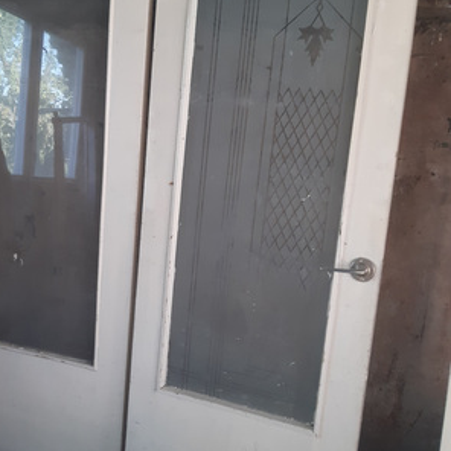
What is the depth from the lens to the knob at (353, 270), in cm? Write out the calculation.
Edges: (320, 266), (374, 276)
Actual size across the view ≈ 14.0 cm
Size in pixels = sqrt((374 - 320)^2 + (276 - 266)^2) = 55 px
Focal length ≈ 570 px
Distance from the camera = focal length * actual size / size in pixels = 570 * 14.0 / 55 = 145.1 cm
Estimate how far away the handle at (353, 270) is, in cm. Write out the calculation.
Edges: (320, 266), (374, 276)
Actual size across the view ≈ 14.0 cm
Size in pixels = sqrt((374 - 320)^2 + (276 - 266)^2) = 55 px
Distance from the camera = focal length * actual size / size in pixels = 570 * 14.0 / 55 = 145.1 cm
